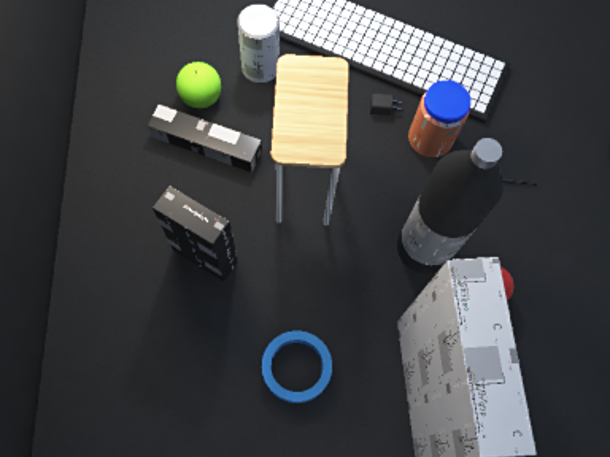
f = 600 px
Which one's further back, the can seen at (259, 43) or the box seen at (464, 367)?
the can
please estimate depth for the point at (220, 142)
97.7 centimetres
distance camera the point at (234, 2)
112.8 centimetres
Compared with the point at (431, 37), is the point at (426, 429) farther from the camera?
no
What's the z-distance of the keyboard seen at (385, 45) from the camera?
108.4 centimetres
